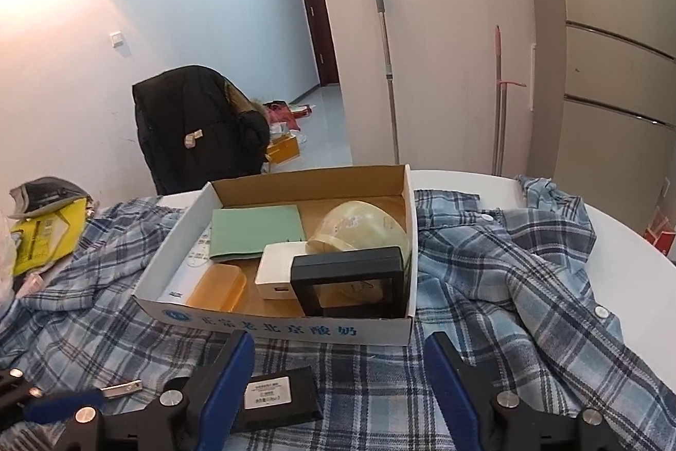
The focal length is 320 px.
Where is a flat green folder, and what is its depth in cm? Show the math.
Pixel: (255, 232)
Edges: (210, 235), (303, 230)
Apparent span = √((303 − 210)² + (235 − 230)²) = 93 px
Actual span ≈ 9.5 cm
Distance = focal length × actual span ÷ apparent span = 320 × 9.5 ÷ 93 = 32.7 cm
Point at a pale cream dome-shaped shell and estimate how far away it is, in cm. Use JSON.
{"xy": [363, 224], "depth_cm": 21.1}
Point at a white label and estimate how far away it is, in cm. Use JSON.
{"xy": [279, 397], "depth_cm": 18.4}
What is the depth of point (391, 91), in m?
1.31
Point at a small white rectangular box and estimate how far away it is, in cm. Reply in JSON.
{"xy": [276, 276], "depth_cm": 25.7}
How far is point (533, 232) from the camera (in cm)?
24.8
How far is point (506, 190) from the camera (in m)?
0.34
